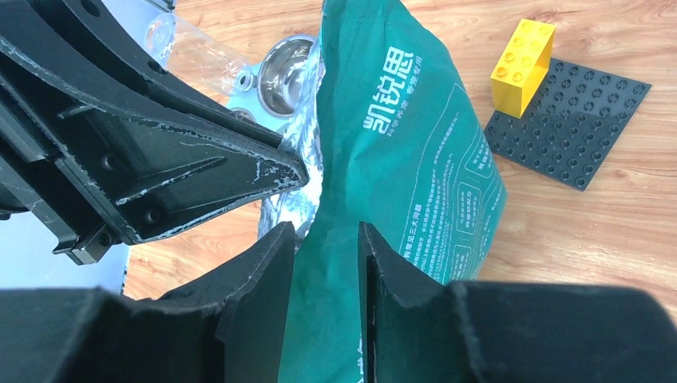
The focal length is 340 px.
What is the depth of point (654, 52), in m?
0.365
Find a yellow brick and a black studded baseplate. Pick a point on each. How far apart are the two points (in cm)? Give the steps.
Yellow brick: at (518, 75), depth: about 32.8 cm
Black studded baseplate: at (558, 141), depth: about 39.1 cm
Difference across the image: about 9.7 cm
Depth difference = 39.1 - 32.8 = 6.3 cm
Distance = sqrt(difference across the image^2 + depth difference^2) = sqrt(9.7^2 + 6.3^2) = 11.6 cm
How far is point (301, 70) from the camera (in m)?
0.569
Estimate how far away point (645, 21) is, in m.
0.372
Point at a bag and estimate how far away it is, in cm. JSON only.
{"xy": [412, 181], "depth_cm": 17.8}
